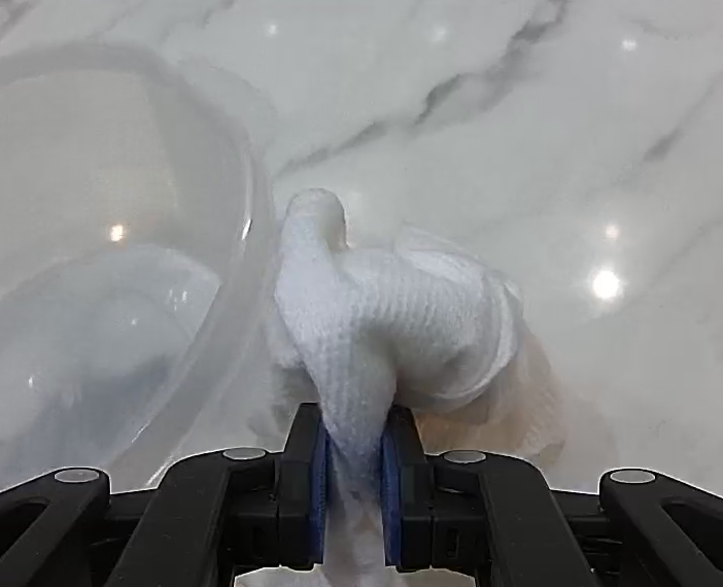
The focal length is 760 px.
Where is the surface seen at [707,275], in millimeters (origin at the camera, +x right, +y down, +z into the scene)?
(104, -4, 216)

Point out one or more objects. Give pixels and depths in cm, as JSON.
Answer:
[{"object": "marble table", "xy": [565, 39], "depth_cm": 28.9}]

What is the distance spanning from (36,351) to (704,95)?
256 millimetres

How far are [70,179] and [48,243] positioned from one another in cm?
2.7

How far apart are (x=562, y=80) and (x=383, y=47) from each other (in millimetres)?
76

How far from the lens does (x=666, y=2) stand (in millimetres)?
292

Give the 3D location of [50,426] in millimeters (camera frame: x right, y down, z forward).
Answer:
(-99, 44, 230)

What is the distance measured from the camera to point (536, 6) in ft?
0.996

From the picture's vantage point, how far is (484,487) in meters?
0.091

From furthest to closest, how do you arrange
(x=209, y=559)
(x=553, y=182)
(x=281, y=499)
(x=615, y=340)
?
(x=553, y=182)
(x=615, y=340)
(x=281, y=499)
(x=209, y=559)

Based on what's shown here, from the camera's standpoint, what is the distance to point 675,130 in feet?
0.822

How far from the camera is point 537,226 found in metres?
0.239

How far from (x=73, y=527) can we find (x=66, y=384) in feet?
0.578

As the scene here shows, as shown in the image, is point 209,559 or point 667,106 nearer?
point 209,559

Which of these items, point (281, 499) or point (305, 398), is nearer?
point (281, 499)

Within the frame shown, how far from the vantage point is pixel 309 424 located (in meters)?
0.116

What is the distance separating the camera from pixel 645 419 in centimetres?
19.6

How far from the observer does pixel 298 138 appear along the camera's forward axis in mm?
284
